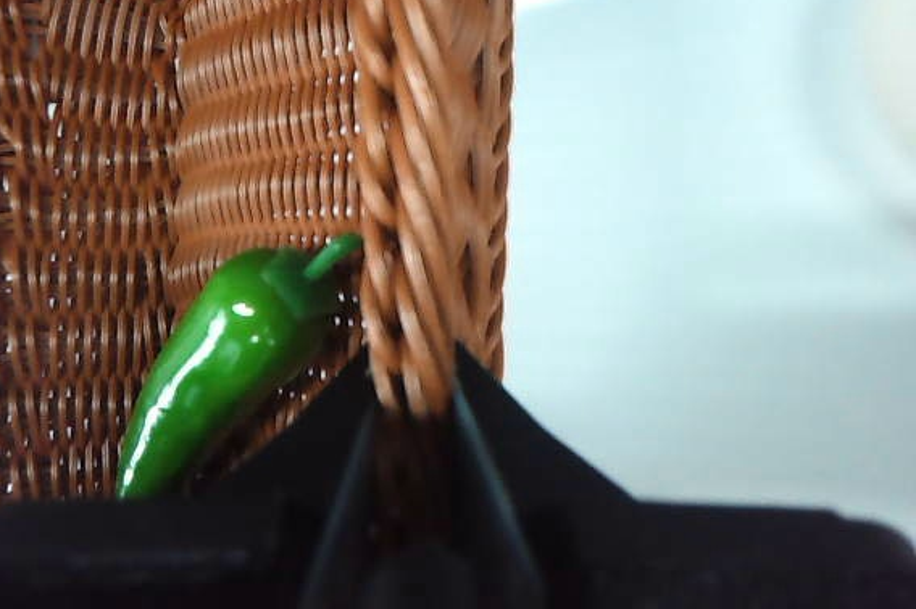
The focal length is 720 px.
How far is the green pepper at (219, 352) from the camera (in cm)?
18.9
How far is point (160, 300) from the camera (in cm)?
23.7
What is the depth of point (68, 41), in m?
0.228
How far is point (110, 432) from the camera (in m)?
0.225
